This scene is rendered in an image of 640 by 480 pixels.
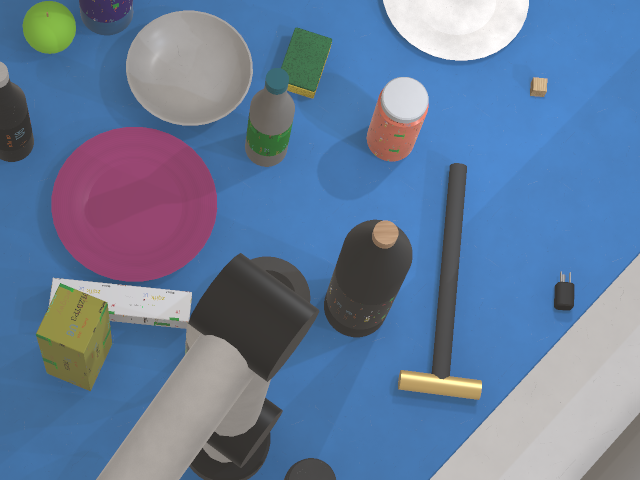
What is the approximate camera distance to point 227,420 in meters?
1.82

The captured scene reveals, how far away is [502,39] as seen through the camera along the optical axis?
229.8 centimetres

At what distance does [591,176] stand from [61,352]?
809mm

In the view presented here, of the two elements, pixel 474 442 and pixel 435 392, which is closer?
pixel 435 392

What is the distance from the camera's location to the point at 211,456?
202.8 centimetres

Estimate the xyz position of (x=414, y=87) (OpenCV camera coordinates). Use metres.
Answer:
(0.127, -0.205, 2.109)

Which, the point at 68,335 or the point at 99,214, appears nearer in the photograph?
the point at 68,335

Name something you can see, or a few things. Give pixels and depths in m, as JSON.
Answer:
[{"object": "bottle", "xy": [270, 120], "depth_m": 2.071}, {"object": "box", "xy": [136, 302], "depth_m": 2.094}]

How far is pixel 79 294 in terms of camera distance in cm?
192.3

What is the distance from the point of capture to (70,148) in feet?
7.20

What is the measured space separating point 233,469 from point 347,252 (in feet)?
1.10

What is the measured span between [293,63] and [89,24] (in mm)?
296

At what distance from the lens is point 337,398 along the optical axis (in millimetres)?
2115

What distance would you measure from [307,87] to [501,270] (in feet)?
1.23

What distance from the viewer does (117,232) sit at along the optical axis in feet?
7.08

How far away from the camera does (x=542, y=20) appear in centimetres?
233.0

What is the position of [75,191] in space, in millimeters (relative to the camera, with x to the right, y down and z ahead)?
(-336, -67, 2163)
